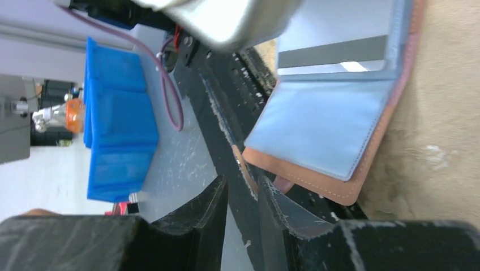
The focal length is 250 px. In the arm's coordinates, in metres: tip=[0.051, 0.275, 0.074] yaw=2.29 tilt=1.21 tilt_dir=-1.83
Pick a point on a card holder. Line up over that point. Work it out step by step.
Card holder: pixel (290, 169)
Going straight down, the gripper lands at: (286, 178)
Offset right in the image ≈ 0.003 m
Offset up in the image ≈ 0.007 m
Image right, in the arm's axes = (cos(yaw), sin(yaw)) = (cos(2.29), sin(2.29)) = (-0.659, 0.752)
Image up, in the arm's axes = (-sin(yaw), cos(yaw)) = (-0.752, -0.659)
Move = offset right · image right + offset up · image up = 0.003 · (-0.659, 0.752) + 0.007 · (-0.752, -0.659) = (-0.007, -0.002) m
Target = tip + move = (0.051, 0.275) + (-0.007, -0.002) = (0.044, 0.273) m
Distance to move = √((-0.007)² + (-0.002)²) = 0.007 m
Lined up to begin with (within 0.02 m)? 0.007 < 0.02, so yes
